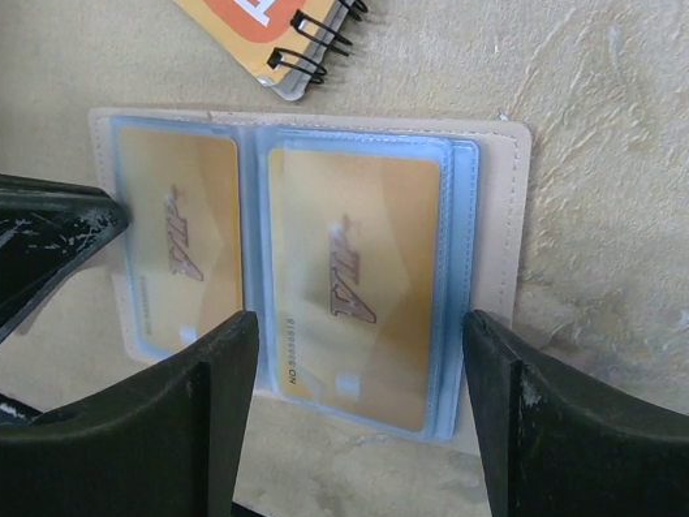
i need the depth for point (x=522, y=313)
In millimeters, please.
Roughly 146 mm
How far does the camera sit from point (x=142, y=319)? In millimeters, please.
Roughly 213 mm
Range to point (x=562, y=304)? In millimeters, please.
Roughly 140 mm
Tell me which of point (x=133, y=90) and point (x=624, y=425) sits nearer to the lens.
Point (x=624, y=425)
